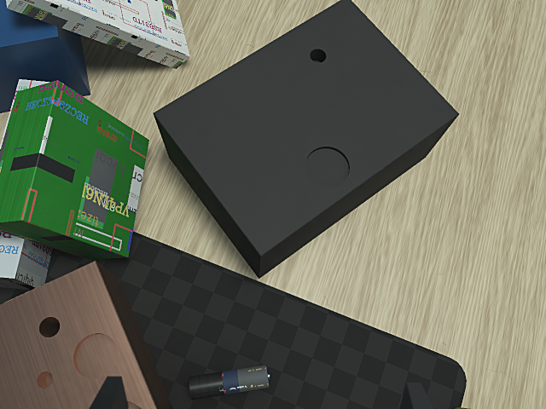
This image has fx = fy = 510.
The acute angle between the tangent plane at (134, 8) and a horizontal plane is 46 degrees.
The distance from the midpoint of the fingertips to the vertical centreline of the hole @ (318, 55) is 8.4 in.
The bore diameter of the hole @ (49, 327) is 0.5 in.
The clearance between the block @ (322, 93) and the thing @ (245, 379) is 2.3 in.
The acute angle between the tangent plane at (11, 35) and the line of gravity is 90 degrees.
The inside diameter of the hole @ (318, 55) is 0.4 in.
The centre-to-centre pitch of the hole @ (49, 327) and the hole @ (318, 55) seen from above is 9.3 in.
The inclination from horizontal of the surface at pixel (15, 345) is 0 degrees.
